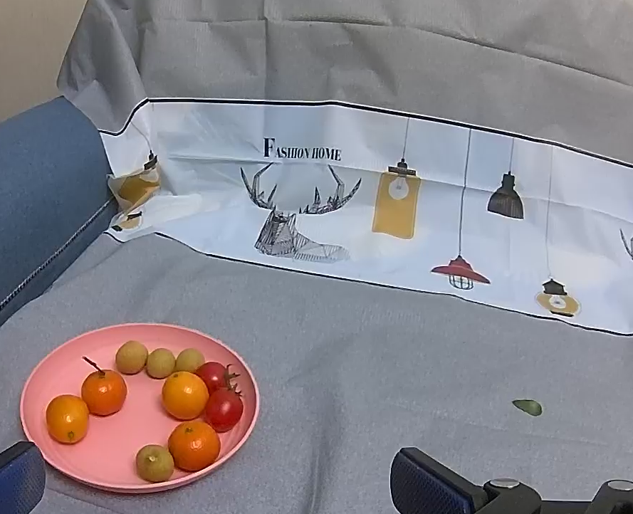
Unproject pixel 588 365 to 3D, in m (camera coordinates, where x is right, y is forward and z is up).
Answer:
(0.317, 0.546, -0.112)

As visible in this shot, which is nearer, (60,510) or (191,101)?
(60,510)

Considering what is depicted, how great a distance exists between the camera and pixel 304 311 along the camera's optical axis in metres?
0.589

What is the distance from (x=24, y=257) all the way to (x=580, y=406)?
0.608m

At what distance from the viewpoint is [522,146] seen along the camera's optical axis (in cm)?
75.5

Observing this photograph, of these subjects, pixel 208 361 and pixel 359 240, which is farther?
pixel 359 240

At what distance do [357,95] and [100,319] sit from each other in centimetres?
47.1

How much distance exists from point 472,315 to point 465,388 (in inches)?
5.27

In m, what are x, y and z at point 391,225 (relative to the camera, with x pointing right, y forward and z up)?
(0.109, 0.762, 0.046)

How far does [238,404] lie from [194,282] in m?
0.229

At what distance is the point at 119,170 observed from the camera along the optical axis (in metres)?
0.694

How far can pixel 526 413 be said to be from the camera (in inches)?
18.58

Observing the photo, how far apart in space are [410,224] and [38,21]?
0.836m

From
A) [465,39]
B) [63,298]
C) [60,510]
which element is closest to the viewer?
[60,510]

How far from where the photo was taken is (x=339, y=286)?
0.639m

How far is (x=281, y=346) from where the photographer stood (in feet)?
1.743

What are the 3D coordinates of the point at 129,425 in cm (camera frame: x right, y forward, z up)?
(-15.0, 39.8, -13.6)

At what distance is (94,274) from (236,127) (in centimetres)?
32.6

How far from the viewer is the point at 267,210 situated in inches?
30.22

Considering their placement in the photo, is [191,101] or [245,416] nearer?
[245,416]

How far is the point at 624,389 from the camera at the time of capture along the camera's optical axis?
512 millimetres

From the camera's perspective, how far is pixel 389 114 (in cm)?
74.6

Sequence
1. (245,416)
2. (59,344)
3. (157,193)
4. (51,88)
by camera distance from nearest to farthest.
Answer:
(245,416) → (59,344) → (157,193) → (51,88)
